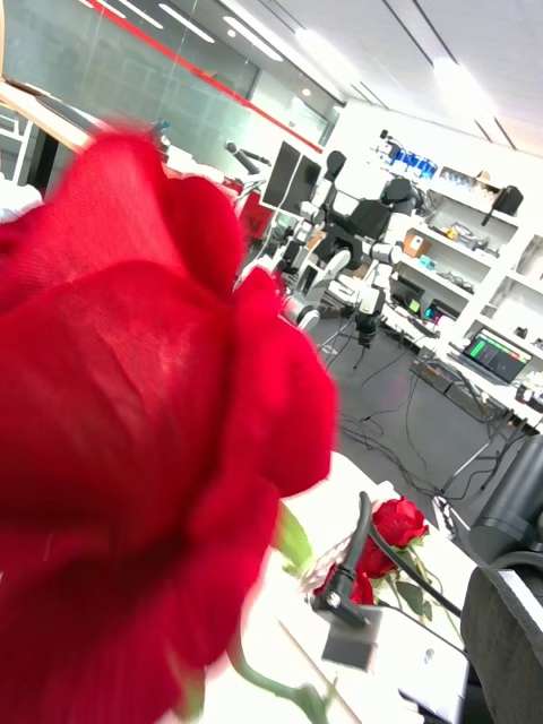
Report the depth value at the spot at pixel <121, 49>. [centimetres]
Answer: The spot at pixel <121, 49> sits about 462.5 cm away.
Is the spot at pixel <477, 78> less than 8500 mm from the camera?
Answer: yes
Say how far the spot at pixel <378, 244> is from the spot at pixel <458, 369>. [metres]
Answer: I get 1.136 m.
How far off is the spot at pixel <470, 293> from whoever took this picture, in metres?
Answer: It's roughly 5.029 m from the lens.
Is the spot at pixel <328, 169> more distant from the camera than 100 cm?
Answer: yes
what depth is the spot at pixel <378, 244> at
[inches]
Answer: Around 80.0 in.
